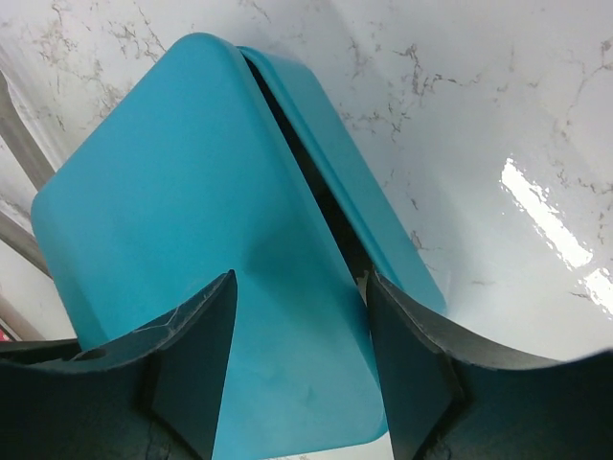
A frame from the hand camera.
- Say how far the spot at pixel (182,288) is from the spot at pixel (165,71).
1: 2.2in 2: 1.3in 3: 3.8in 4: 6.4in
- 3: 3.8in
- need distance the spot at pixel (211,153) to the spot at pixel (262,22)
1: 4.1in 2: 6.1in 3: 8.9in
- 1: 4.1in
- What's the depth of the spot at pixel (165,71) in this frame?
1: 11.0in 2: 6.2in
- 2: 6.2in
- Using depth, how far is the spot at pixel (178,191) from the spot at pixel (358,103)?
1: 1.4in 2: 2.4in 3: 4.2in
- 3: 4.2in
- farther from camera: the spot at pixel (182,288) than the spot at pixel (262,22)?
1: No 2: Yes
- 1: No
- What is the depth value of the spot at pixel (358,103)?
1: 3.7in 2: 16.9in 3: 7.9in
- 3: 7.9in
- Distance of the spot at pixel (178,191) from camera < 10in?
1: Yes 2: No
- 1: Yes
